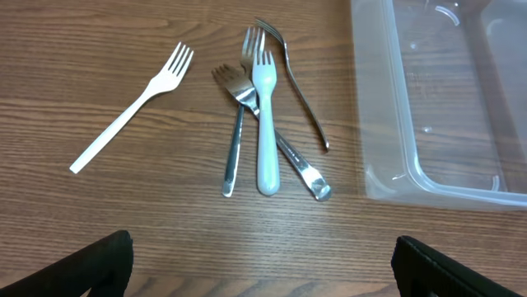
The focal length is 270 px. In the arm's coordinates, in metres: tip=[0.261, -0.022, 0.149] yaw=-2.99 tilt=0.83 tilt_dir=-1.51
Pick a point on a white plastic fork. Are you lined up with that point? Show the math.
White plastic fork: at (132, 107)
Spot straight below the gripper: (244, 248)
Error right in the image ≈ -0.122 m
Error up in the image ≈ 0.136 m
Image right, in the arm's axes = (cos(yaw), sin(yaw)) = (cos(-2.99), sin(-2.99)) = (-0.989, -0.151)
Image up, in the arm's axes = (-sin(yaw), cos(yaw)) = (0.151, -0.989)
Move = error right · image right + error up · image up = -0.122 · (-0.989, -0.151) + 0.136 · (0.151, -0.989) = (0.141, -0.116) m
Target = tip + move = (0.261, -0.022) + (0.141, -0.116) = (0.402, -0.138) m
Distance to move = √(0.141² + (-0.116)²) = 0.183 m
Lined up (within 0.02 m)? 0.183 ≥ 0.02, so no
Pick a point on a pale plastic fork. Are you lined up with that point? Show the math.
Pale plastic fork: at (265, 124)
Spot straight below the gripper: (244, 248)
Error right in the image ≈ 0.017 m
Error up in the image ≈ 0.121 m
Image right, in the arm's axes = (cos(yaw), sin(yaw)) = (cos(-2.99), sin(-2.99)) = (-0.989, -0.151)
Image up, in the arm's axes = (-sin(yaw), cos(yaw)) = (0.151, -0.989)
Move = error right · image right + error up · image up = 0.017 · (-0.989, -0.151) + 0.121 · (0.151, -0.989) = (0.001, -0.122) m
Target = tip + move = (0.261, -0.022) + (0.001, -0.122) = (0.262, -0.144) m
Distance to move = √(0.001² + (-0.122)²) = 0.122 m
Lined up (within 0.02 m)? 0.122 ≥ 0.02, so no
